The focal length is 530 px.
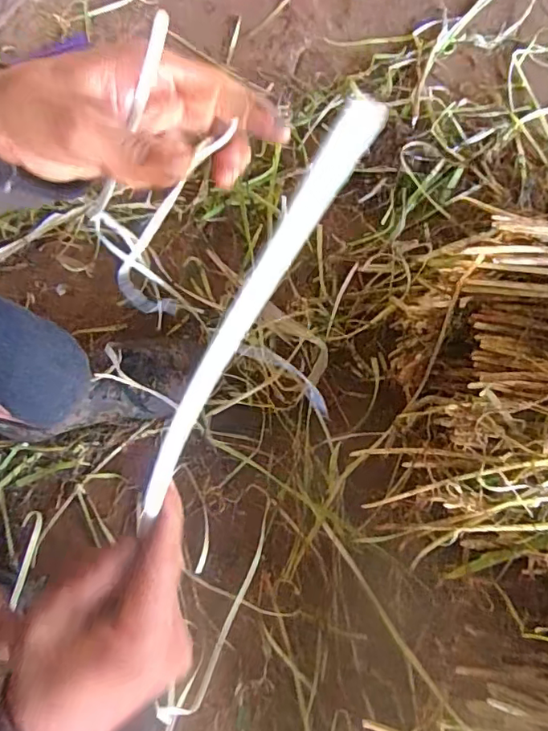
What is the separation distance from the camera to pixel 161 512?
24.0cm

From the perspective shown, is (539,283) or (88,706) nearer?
(88,706)

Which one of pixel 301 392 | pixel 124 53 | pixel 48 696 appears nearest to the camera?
pixel 48 696

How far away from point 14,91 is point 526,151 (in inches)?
26.39

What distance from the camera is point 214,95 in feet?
0.856

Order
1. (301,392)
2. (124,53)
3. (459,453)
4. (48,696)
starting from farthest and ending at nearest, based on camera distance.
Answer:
(301,392) > (459,453) > (124,53) > (48,696)

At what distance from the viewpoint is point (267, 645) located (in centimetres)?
54.2

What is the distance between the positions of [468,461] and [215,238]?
0.430 meters

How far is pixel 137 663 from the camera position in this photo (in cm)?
21.8

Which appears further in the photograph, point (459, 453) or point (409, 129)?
point (409, 129)

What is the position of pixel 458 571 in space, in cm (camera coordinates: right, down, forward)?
(14.7, 16.4, 42.1)

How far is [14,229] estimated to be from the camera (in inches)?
27.58

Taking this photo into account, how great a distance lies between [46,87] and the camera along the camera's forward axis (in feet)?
0.789

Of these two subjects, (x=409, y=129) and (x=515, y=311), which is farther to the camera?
(x=409, y=129)

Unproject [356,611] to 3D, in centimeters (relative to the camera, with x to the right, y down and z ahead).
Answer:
(8.2, 24.6, 52.8)

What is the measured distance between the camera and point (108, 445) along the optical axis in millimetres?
606

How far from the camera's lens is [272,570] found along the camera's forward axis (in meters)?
0.560

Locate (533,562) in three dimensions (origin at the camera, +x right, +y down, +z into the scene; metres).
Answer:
(0.197, 0.150, 0.401)

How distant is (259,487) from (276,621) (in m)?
0.137

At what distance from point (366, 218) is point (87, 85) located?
1.594 ft

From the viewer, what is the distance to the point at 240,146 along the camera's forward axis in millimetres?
272

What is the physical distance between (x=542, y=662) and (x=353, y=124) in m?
0.413

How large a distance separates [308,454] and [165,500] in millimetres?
370
